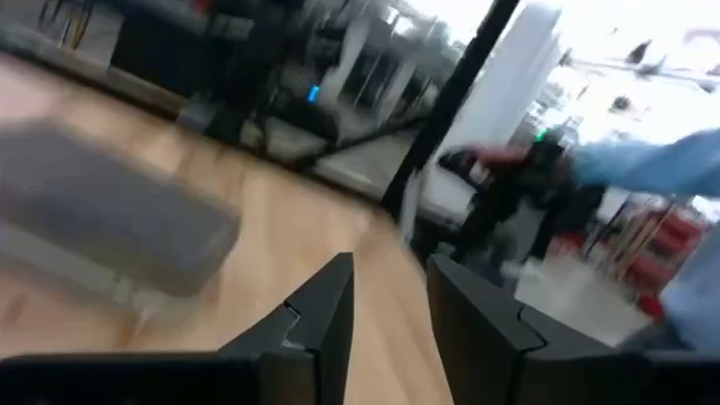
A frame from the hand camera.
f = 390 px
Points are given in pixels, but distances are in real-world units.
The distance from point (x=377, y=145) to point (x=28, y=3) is 68.5 centimeters.
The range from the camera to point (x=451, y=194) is 90.1 centimeters.
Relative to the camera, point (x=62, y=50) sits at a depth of 67.4 centimeters.
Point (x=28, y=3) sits 67.6 centimeters from the camera.
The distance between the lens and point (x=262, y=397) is 3.6 centimeters.
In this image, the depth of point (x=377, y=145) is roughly 85.4 centimeters.
